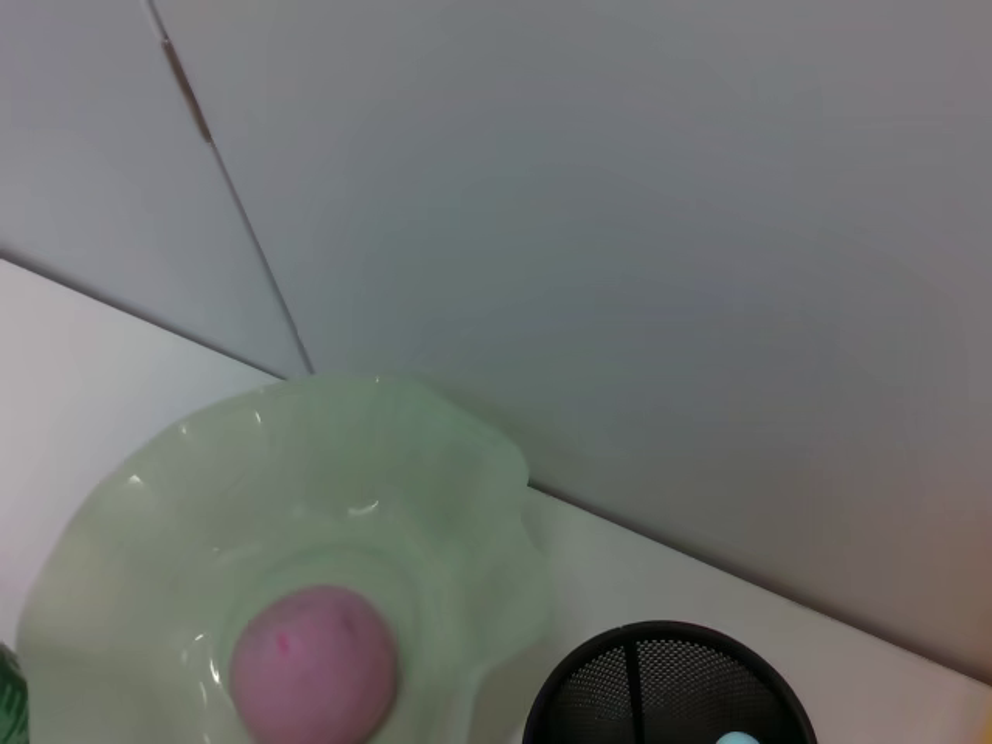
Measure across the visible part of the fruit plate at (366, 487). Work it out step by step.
Actual size ~ 20.7 cm
Opposite edges: (47, 561), (543, 561)
Apparent size = 543 - 47 = 496 px
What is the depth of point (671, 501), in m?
0.40
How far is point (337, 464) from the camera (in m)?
0.45
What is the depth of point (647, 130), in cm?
26.6
